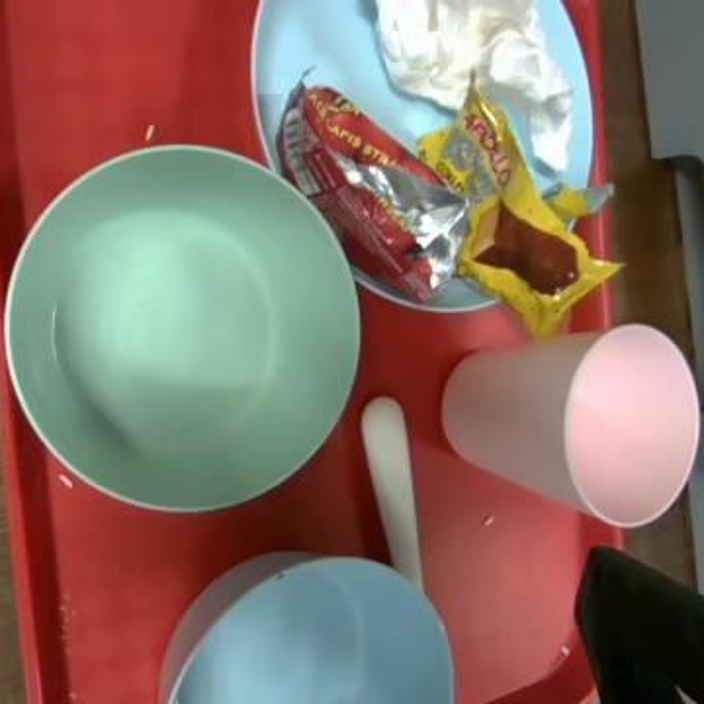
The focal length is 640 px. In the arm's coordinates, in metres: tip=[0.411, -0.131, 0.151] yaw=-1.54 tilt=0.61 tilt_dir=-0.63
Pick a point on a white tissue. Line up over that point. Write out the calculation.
White tissue: pixel (485, 38)
Spot straight below the gripper: (118, 454)
Error right in the picture ≈ 0.145 m
Error up in the picture ≈ 0.170 m
Picture right, in the arm's axes = (cos(yaw), sin(yaw)) = (cos(-1.54), sin(-1.54)) = (0.031, -1.000)
Picture up, in the arm's axes = (-sin(yaw), cos(yaw)) = (1.000, 0.031)
Move = error right × picture right + error up × picture up = 0.145 × (0.031, -1.000) + 0.170 × (1.000, 0.031) = (0.174, -0.140) m
Target = tip + move = (0.411, -0.131) + (0.174, -0.140) = (0.585, -0.271) m
Distance to move = √(0.174² + (-0.140)²) = 0.223 m
Lined up already (within 0.02 m)? 0.223 ≥ 0.02, so no
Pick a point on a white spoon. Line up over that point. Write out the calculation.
White spoon: pixel (386, 442)
Spot straight below the gripper: (118, 454)
Error right in the picture ≈ 0.120 m
Error up in the picture ≈ -0.002 m
Picture right, in the arm's axes = (cos(yaw), sin(yaw)) = (cos(-1.54), sin(-1.54)) = (0.031, -1.000)
Picture up, in the arm's axes = (-sin(yaw), cos(yaw)) = (1.000, 0.031)
Move = error right × picture right + error up × picture up = 0.120 × (0.031, -1.000) + (-0.002) × (1.000, 0.031) = (0.002, -0.120) m
Target = tip + move = (0.411, -0.131) + (0.002, -0.120) = (0.413, -0.251) m
Distance to move = √(0.002² + (-0.120)²) = 0.120 m
Lined up already (within 0.02 m)? 0.120 ≥ 0.02, so no
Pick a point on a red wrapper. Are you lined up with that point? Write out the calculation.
Red wrapper: pixel (396, 214)
Spot straight below the gripper: (118, 454)
Error right in the picture ≈ 0.095 m
Error up in the picture ≈ 0.088 m
Picture right, in the arm's axes = (cos(yaw), sin(yaw)) = (cos(-1.54), sin(-1.54)) = (0.031, -1.000)
Picture up, in the arm's axes = (-sin(yaw), cos(yaw)) = (1.000, 0.031)
Move = error right × picture right + error up × picture up = 0.095 × (0.031, -1.000) + 0.088 × (1.000, 0.031) = (0.091, -0.092) m
Target = tip + move = (0.411, -0.131) + (0.091, -0.092) = (0.502, -0.223) m
Distance to move = √(0.091² + (-0.092)²) = 0.129 m
Lined up (within 0.02 m)? 0.129 ≥ 0.02, so no
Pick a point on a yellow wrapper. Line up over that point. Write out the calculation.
Yellow wrapper: pixel (525, 257)
Spot straight below the gripper: (118, 454)
Error right in the picture ≈ 0.160 m
Error up in the picture ≈ 0.078 m
Picture right, in the arm's axes = (cos(yaw), sin(yaw)) = (cos(-1.54), sin(-1.54)) = (0.031, -1.000)
Picture up, in the arm's axes = (-sin(yaw), cos(yaw)) = (1.000, 0.031)
Move = error right × picture right + error up × picture up = 0.160 × (0.031, -1.000) + 0.078 × (1.000, 0.031) = (0.083, -0.158) m
Target = tip + move = (0.411, -0.131) + (0.083, -0.158) = (0.494, -0.289) m
Distance to move = √(0.083² + (-0.158)²) = 0.178 m
Lined up already (within 0.02 m)? 0.178 ≥ 0.02, so no
